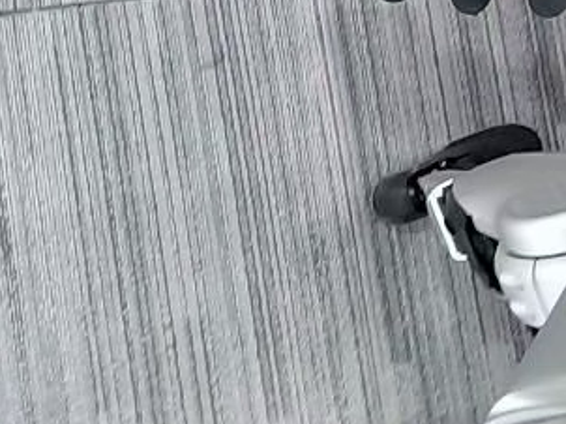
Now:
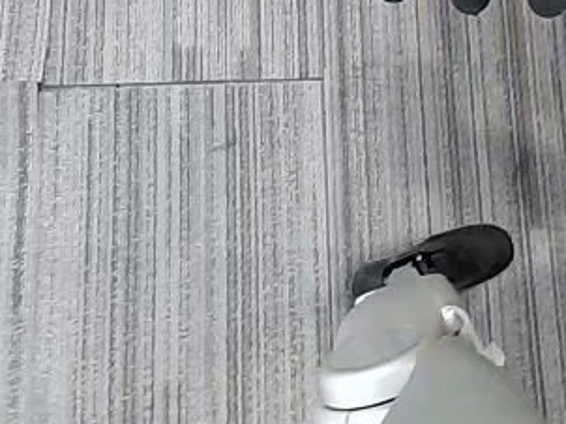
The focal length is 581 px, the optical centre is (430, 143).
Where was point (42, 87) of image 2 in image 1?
out of view
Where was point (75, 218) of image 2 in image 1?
[57, 156]
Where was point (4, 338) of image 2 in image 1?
[0, 291]
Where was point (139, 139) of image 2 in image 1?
[115, 63]
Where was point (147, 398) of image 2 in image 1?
[167, 337]
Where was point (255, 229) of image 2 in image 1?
[260, 151]
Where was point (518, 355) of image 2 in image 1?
hidden
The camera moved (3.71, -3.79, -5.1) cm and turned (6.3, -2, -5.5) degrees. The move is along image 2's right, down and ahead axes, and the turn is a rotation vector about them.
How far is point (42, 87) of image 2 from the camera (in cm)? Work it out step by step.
Same point in image 1: out of view, so can't triangulate
Estimated depth ≈ 63.1 cm
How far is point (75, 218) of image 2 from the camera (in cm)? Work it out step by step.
Same point in image 1: (57, 156)
Lens distortion: small
Corrected for the turn = (57, 156) rotated by (-6.3, 2, 5.5) degrees = (81, 185)
Parallax in y = 185 − 218 = -33 px
Pixels from centre = 185 − 143 = 42 px
Depth = (focal length × move down − pixels from centre × move ahead) / parallax = (581 × (-3.79) − 42 × (-5.1)) / (-33) = (-2201.99 − (-214.2)) / (-33) = -1987.79 / (-33) = 60.2 cm
